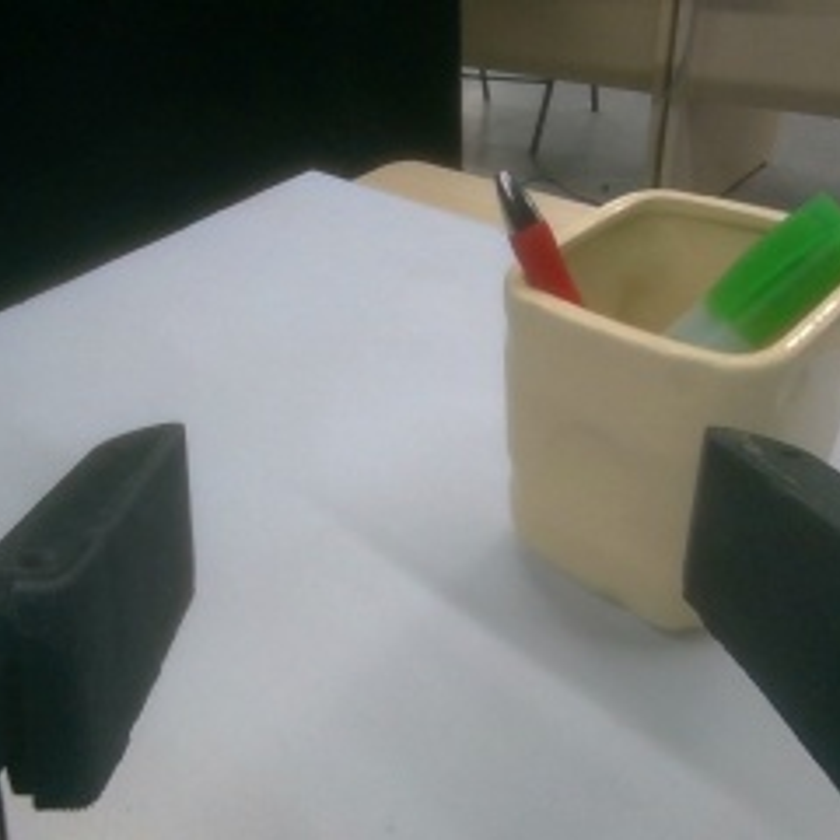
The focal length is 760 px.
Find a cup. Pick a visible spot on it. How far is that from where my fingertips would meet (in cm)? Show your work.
Where the fingertips would meet: at (429, 464), depth ≈ 11.2 cm
Cup: at (621, 393), depth ≈ 19.8 cm
Forward = object depth − fingertip depth = 19.8 − 11.2 = 8.6 cm
Right of the fingertips ≈ 5.7 cm
Down from the fingertips ≈ -1.3 cm
Distance = √(forward² + right² + down²) = √(8.6² + 5.7² + (-1.3)²) = 10.4 cm
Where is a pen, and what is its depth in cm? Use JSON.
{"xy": [537, 253], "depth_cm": 20.7}
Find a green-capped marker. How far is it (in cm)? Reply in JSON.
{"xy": [817, 246], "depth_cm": 20.1}
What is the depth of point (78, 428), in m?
0.375
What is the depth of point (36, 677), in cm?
6.6
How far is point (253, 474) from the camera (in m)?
0.334
